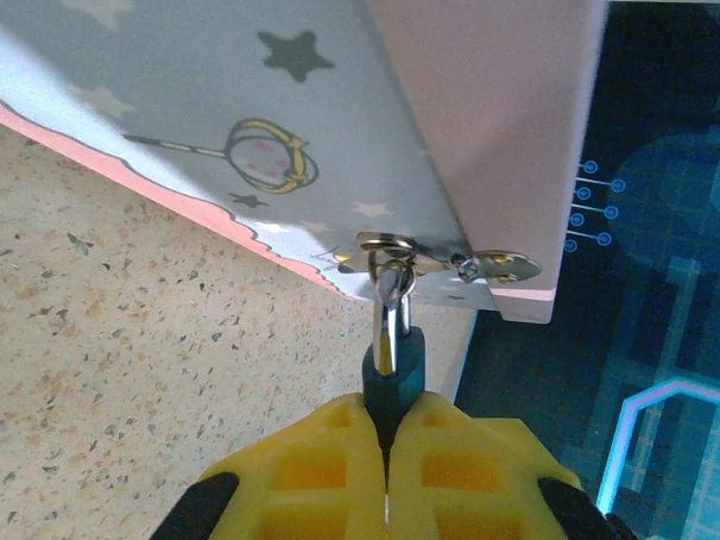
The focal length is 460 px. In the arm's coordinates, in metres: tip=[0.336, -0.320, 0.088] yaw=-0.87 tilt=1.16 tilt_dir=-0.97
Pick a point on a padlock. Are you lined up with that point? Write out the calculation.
Padlock: pixel (397, 370)
Going straight down, the gripper lands at: (124, 324)
Offset right in the picture ≈ 0.000 m
Offset up in the picture ≈ 0.017 m, after correcting for the viewing angle (in raw pixels, the point is below the landing spot)
Picture right, in the arm's axes = (cos(yaw), sin(yaw)) = (cos(-0.87), sin(-0.87)) = (0.645, -0.764)
Picture up, in the arm's axes = (-sin(yaw), cos(yaw)) = (0.764, 0.645)
Move = offset right · picture right + offset up · picture up = 0.000 · (0.645, -0.764) + 0.017 · (0.764, 0.645) = (0.013, 0.011) m
New position = tip + move = (0.336, -0.320) + (0.013, 0.011) = (0.349, -0.309) m
Length of the move = √(0.013² + 0.011²) = 0.017 m
Lined up (within 0.02 m)? 0.017 < 0.02, so yes
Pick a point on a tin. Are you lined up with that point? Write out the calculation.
Tin: pixel (214, 99)
Going straight down, the gripper lands at: (124, 324)
Offset right in the picture ≈ -0.010 m, after correcting for the viewing angle (in raw pixels, the point is right of the landing spot)
Offset up in the picture ≈ 0.065 m
Picture right, in the arm's axes = (cos(yaw), sin(yaw)) = (cos(-0.87), sin(-0.87)) = (0.645, -0.764)
Picture up, in the arm's axes = (-sin(yaw), cos(yaw)) = (0.764, 0.645)
Move = offset right · picture right + offset up · picture up = -0.010 · (0.645, -0.764) + 0.065 · (0.764, 0.645) = (0.043, 0.050) m
New position = tip + move = (0.336, -0.320) + (0.043, 0.050) = (0.379, -0.270) m
Length of the move = √(0.043² + 0.050²) = 0.066 m
Lined up (within 0.02 m)? 0.066 ≥ 0.02, so no
